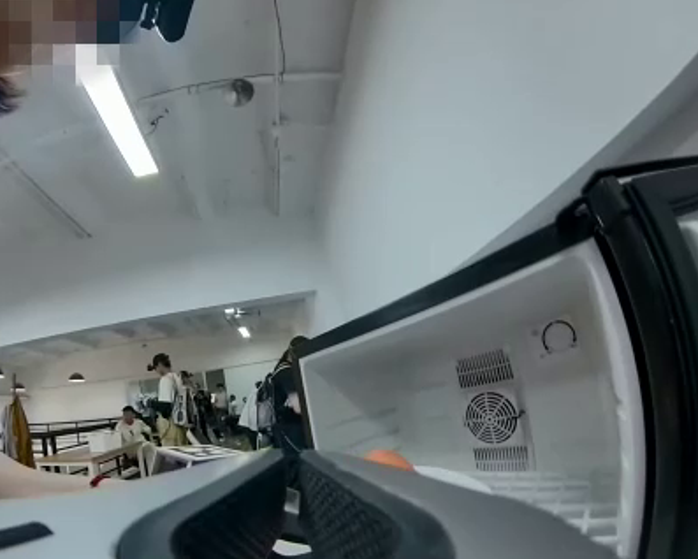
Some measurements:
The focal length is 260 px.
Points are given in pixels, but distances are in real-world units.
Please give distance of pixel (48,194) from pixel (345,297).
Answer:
3.49 meters.
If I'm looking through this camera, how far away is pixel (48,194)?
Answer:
1.69 meters.
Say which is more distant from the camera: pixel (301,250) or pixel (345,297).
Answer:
Pixel (301,250).
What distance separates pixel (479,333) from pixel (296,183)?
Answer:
2.93 meters.
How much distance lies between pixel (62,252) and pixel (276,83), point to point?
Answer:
3.44 meters.
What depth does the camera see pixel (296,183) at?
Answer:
2.97 meters.
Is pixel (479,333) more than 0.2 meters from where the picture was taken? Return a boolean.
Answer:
True
